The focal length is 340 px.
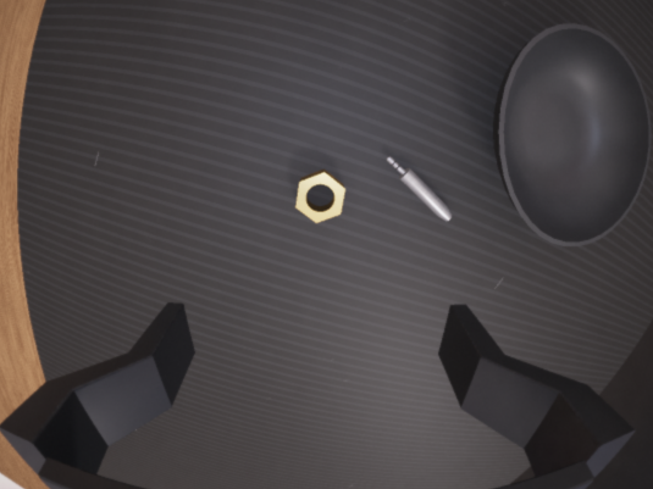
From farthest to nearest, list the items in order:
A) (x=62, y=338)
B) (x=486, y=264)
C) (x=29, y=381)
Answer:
(x=29, y=381) > (x=62, y=338) > (x=486, y=264)

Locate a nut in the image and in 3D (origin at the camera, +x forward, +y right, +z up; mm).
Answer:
[325,209], at (195, -1, 21)

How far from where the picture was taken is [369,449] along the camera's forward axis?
30.1 cm

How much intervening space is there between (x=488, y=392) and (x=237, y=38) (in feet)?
0.670

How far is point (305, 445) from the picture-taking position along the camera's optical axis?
296 mm

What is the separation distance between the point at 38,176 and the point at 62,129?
0.151ft

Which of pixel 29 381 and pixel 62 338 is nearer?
pixel 62 338

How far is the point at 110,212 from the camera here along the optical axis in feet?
0.657

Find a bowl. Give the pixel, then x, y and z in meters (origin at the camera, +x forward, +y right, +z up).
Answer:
(571,134), at (0.182, 0.171, 0.077)

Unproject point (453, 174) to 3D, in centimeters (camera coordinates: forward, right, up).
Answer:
(19.7, 8.0, 4.4)

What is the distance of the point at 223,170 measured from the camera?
193 mm

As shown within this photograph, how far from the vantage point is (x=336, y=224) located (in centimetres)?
20.8

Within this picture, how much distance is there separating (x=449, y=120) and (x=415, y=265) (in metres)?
0.097

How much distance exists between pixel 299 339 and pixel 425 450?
0.693 feet

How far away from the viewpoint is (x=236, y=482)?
330mm

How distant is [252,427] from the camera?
0.929 feet

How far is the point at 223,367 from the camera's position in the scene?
25.2 cm

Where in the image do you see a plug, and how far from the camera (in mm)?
[421, 190], 192 mm

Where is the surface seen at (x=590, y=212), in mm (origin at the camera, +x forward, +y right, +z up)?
(182, 183, 23)

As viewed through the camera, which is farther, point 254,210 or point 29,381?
point 29,381
